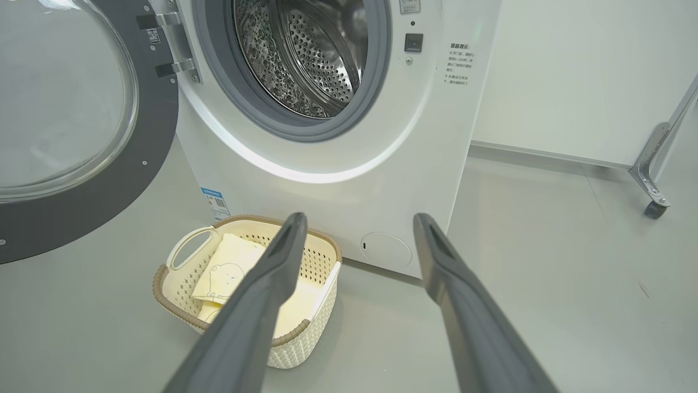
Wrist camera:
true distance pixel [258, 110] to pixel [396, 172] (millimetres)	274
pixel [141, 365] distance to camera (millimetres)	451
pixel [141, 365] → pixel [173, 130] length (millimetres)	425
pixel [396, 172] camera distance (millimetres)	447
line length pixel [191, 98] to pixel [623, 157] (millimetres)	1217
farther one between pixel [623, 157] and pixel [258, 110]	pixel [623, 157]
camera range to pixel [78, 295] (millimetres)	574
